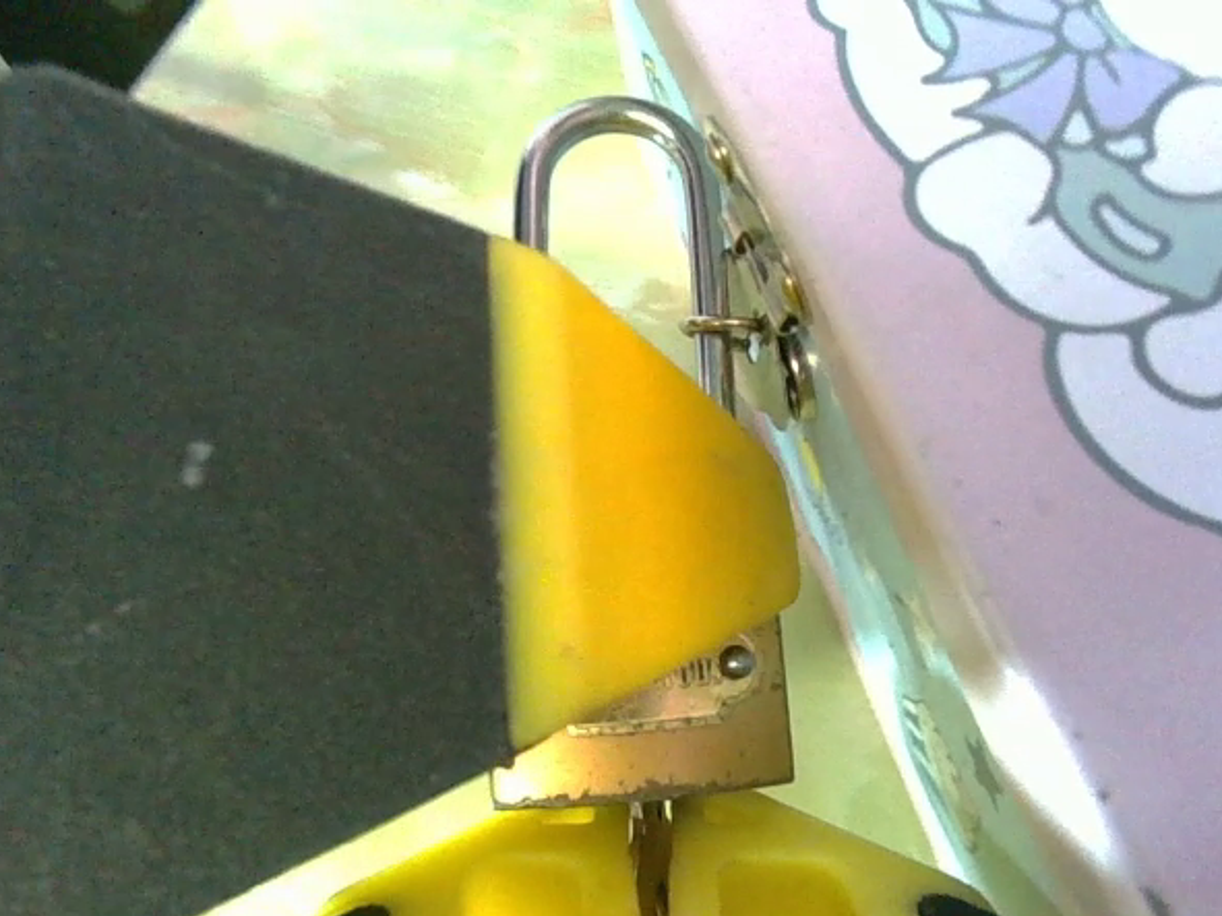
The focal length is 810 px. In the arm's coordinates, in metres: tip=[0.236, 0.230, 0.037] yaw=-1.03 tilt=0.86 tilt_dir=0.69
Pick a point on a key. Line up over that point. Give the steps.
Key: at (648, 844)
Where the gripper would land: (653, 813)
Error right in the image ≈ 0.002 m
Error up in the image ≈ -0.004 m
Image right, in the arm's axes = (cos(yaw), sin(yaw)) = (cos(-1.03), sin(-1.03)) = (0.515, -0.857)
Image up, in the arm's axes = (-sin(yaw), cos(yaw)) = (0.857, 0.515)
Move = error right × image right + error up × image up = 0.002 × (0.515, -0.857) + (-0.004) × (0.857, 0.515) = (-0.002, -0.004) m
Goal = tip + move = (0.236, 0.230) + (-0.002, -0.004) = (0.234, 0.226) m
Distance to move = √((-0.002)² + (-0.004)²) = 0.004 m
Lined up to begin with (within 0.02 m)? 0.004 < 0.02, so yes
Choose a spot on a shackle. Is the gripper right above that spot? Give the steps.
Shackle: at (613, 129)
Where the gripper would land: (653, 813)
Error right in the image ≈ 0.003 m
Error up in the image ≈ 0.074 m
Image right, in the arm's axes = (cos(yaw), sin(yaw)) = (cos(-1.03), sin(-1.03)) = (0.515, -0.857)
Image up, in the arm's axes = (-sin(yaw), cos(yaw)) = (0.857, 0.515)
Move = error right × image right + error up × image up = 0.003 × (0.515, -0.857) + 0.074 × (0.857, 0.515) = (0.065, 0.036) m
Goal = tip + move = (0.236, 0.230) + (0.065, 0.036) = (0.301, 0.266) m
Distance to move = √(0.065² + 0.036²) = 0.074 m
Lined up (within 0.02 m)? 0.074 ≥ 0.02, so no
